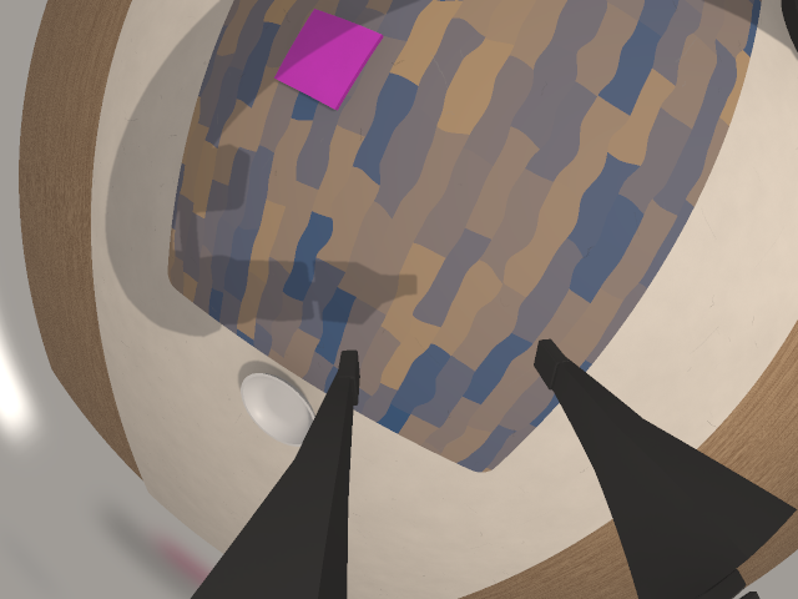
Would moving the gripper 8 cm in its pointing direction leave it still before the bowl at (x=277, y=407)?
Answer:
yes
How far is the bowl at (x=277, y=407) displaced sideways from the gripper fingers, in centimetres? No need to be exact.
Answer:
left by 13 cm
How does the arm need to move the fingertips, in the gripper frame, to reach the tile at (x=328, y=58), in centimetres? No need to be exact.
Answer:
left by 6 cm, up by 14 cm and forward by 12 cm
